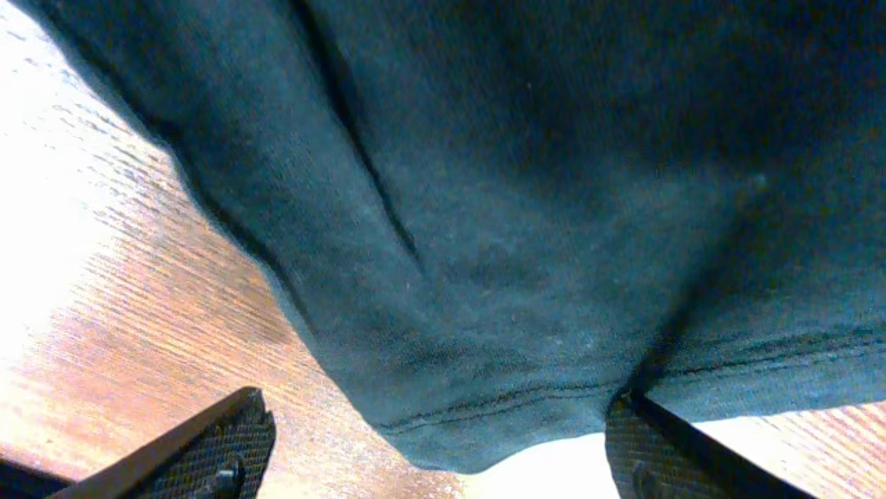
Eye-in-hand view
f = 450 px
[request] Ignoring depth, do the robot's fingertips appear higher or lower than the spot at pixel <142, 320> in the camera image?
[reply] lower
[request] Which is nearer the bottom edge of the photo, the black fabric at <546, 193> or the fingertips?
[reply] the fingertips
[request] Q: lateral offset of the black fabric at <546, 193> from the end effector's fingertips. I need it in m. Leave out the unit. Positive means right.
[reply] +0.015
